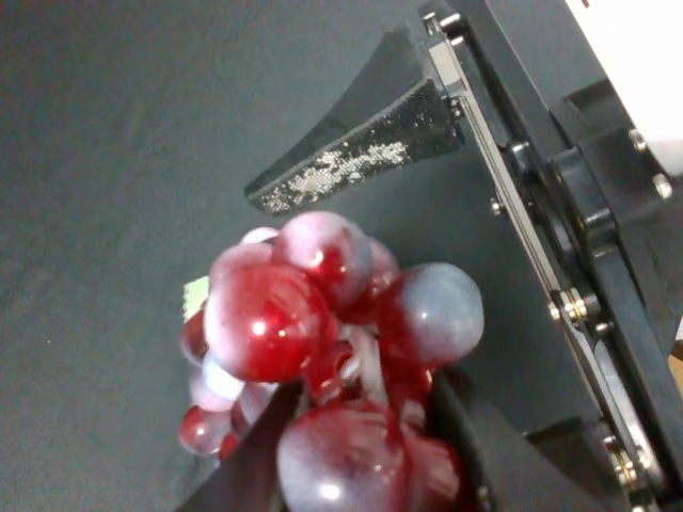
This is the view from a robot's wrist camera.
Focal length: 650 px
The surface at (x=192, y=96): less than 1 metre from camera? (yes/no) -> Yes.
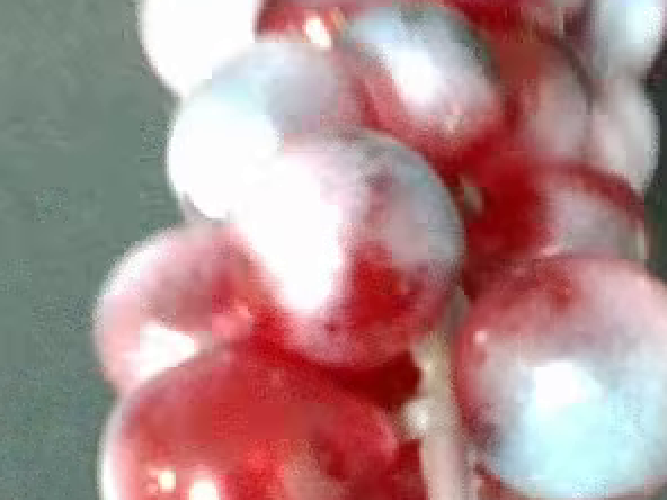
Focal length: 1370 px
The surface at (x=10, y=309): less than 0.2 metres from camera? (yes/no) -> No.
